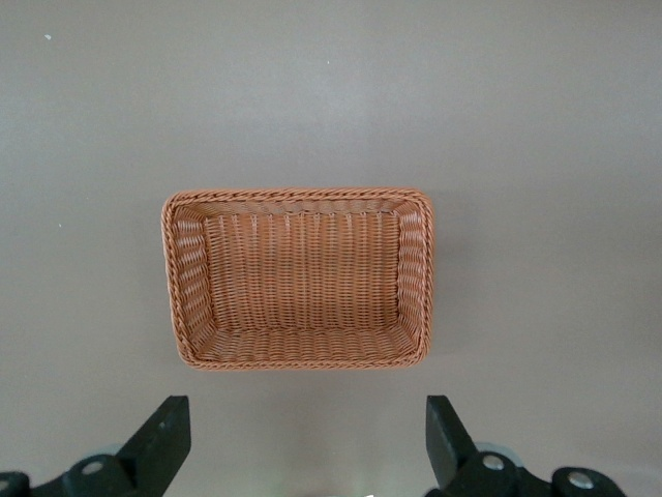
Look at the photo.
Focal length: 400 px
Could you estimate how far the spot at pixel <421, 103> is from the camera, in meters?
around 0.529 meters
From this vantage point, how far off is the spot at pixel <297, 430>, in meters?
around 0.634 meters
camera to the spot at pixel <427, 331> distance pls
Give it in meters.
around 0.540 meters
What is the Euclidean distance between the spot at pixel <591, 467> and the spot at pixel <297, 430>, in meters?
around 0.488 meters
